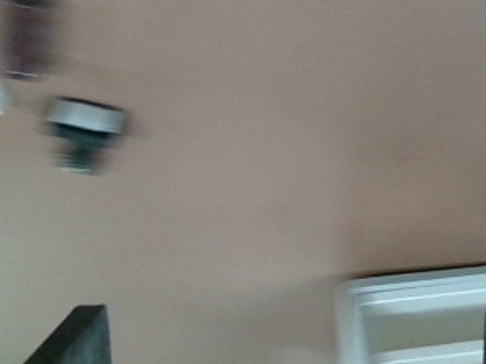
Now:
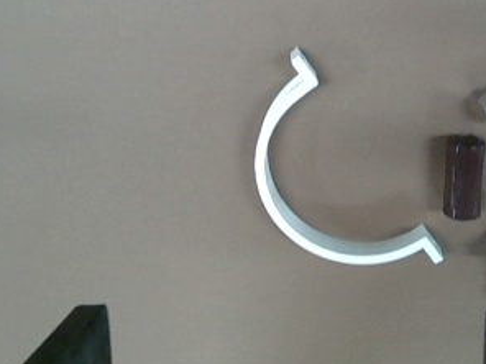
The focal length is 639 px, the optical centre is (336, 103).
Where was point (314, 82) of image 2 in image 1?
out of view
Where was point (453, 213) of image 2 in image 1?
[3, 69]
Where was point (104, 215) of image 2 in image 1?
out of view
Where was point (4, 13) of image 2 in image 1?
out of view
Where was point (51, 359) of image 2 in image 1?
on the gripper
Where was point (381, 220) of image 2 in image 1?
out of view
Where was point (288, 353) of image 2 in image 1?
out of view
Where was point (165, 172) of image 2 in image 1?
out of view
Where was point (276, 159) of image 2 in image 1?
out of view
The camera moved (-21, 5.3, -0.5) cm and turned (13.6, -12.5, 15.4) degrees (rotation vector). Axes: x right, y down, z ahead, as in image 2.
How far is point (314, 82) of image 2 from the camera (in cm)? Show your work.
Match in image 1: out of view, so can't triangulate
Depth by eye ~ 46.2 cm
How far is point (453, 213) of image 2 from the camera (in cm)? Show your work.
Match in image 1: (3, 69)
Lens distortion: small
With the camera's turn undone = (3, 69) rotated by (-13.6, 12.5, -15.4) degrees = (179, 285)
Shift in x = 179 - 453 = -274 px
Pixels from centre = 179 - 336 = -157 px
Depth = (focal length * move right - pixels from centre * move ahead) / shift = (639 * (-21) - (-157) * (-0.5)) / (-274) = (-13419 - 78.5) / (-274) = -13497.5 / (-274) = 49.3 cm
